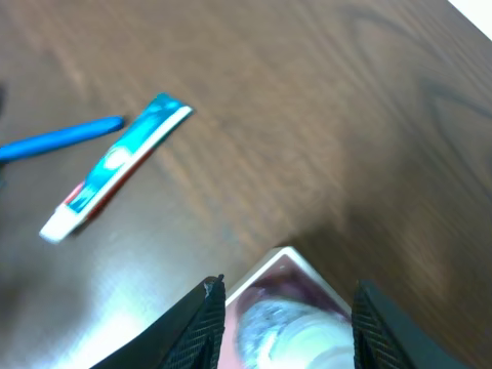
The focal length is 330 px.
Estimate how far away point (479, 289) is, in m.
0.30
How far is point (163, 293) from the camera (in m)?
0.26
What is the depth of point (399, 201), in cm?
30.6
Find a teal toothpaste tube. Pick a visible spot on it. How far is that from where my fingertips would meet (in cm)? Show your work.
Where the fingertips would meet: at (284, 305), depth ~ 9.5 cm
Teal toothpaste tube: at (166, 112), depth ~ 28.4 cm
Ahead = object depth - fingertip depth = 28.4 - 9.5 = 18.9 cm
Right of the fingertips ~ -10.1 cm
Down from the fingertips ~ -9.6 cm
Total distance = sqrt(ahead**2 + right**2 + down**2) = sqrt(18.9**2 + (-10.1)**2 + (-9.6)**2) = 23.5 cm
